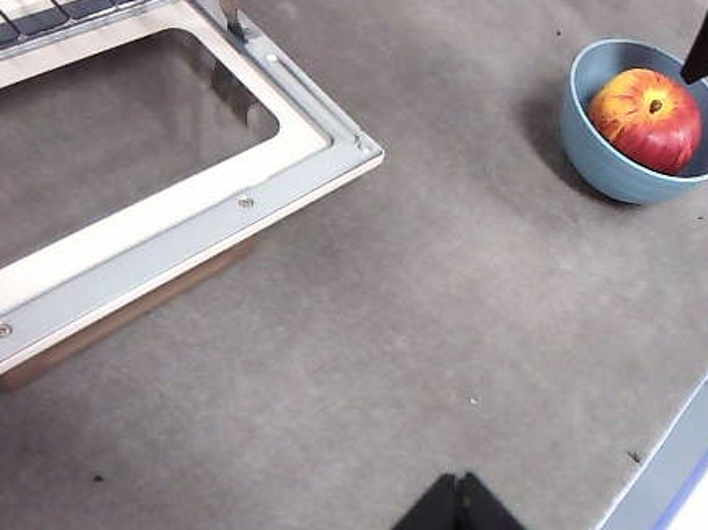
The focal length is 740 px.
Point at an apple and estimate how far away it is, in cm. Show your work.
Pixel: (645, 118)
Edge pixels: (603, 86), (696, 149)
Span in the image = √((696 - 603)² + (149 - 86)²) = 112 px
Real span ≈ 7.4 cm
Distance from the camera = focal length · real span / span in the image = 740 · 7.4 / 112 = 48.9 cm
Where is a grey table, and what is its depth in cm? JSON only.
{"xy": [412, 332], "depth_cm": 41.2}
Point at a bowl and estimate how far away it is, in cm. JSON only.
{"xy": [595, 149], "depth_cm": 46.0}
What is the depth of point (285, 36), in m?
0.483
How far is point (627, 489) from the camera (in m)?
0.408
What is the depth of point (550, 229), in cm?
48.3
